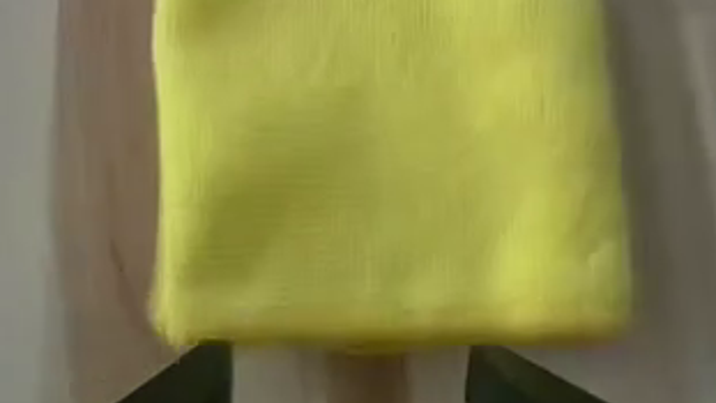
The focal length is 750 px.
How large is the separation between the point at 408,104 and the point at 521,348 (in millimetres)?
59

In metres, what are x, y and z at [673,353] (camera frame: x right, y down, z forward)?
(0.067, 0.033, 0.164)

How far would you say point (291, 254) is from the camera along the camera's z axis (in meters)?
0.144

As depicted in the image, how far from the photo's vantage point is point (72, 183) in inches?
7.03

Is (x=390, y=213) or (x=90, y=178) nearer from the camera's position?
(x=390, y=213)

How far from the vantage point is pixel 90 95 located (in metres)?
0.184

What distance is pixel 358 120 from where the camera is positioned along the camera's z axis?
15.1 cm

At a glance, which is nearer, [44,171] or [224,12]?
[224,12]

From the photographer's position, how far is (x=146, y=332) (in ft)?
0.554

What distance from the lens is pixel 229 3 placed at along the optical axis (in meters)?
0.156

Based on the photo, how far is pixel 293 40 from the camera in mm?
155

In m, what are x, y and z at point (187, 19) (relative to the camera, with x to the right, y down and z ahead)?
(-0.035, -0.037, 0.154)

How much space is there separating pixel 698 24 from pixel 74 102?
150 millimetres

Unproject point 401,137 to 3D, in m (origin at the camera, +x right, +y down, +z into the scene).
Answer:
(0.008, -0.013, 0.151)

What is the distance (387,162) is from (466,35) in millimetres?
31

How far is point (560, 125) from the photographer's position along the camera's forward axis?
5.96 inches

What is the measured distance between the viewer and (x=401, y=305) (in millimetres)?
143

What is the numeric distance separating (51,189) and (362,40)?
0.278ft

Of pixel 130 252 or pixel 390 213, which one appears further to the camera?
pixel 130 252

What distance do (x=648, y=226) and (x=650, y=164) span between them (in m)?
0.014

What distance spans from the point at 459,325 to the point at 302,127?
0.049 m
